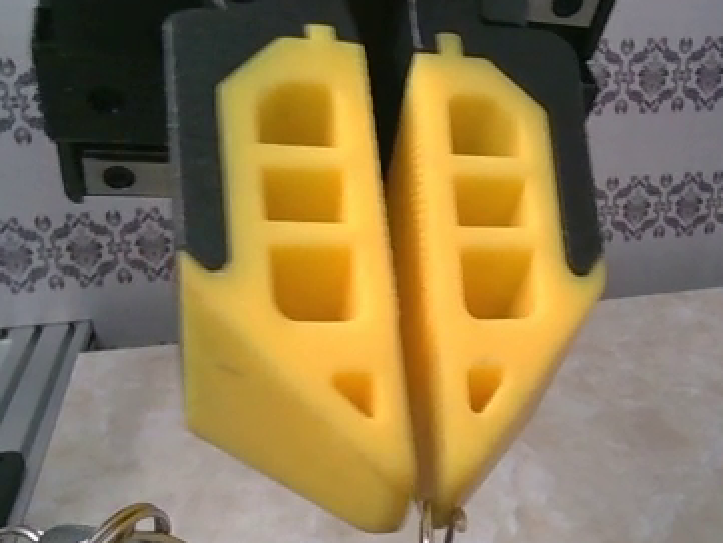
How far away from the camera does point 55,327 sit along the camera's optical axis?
0.749 meters

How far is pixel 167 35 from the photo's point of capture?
0.357ft

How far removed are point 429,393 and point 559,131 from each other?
44mm

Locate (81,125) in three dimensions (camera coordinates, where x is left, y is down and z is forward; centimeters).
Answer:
(4.9, -2.5, 14.5)

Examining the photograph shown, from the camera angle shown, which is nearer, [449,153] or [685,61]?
[449,153]

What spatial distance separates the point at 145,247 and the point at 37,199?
97 mm

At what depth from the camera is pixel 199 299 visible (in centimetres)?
9.5

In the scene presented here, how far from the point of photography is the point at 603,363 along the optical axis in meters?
0.644

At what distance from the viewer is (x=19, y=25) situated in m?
0.654

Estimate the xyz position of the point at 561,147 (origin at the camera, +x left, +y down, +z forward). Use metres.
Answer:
(-0.029, -0.018, 0.113)

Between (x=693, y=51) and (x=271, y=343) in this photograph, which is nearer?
(x=271, y=343)

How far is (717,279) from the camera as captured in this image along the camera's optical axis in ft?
2.760

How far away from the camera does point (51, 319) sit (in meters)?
0.750

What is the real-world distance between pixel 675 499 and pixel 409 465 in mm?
454

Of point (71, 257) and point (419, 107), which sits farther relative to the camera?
point (71, 257)

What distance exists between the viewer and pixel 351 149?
105 mm

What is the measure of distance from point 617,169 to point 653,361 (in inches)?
8.83

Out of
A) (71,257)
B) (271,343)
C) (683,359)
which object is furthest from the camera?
(71,257)

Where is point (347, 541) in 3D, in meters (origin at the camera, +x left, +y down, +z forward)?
(0.008, 0.162, 0.463)

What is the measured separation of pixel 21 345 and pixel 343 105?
683mm

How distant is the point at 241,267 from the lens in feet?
0.316

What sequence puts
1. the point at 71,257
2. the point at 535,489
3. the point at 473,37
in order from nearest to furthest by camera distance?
the point at 473,37
the point at 535,489
the point at 71,257

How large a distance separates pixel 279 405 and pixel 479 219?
1.53 inches
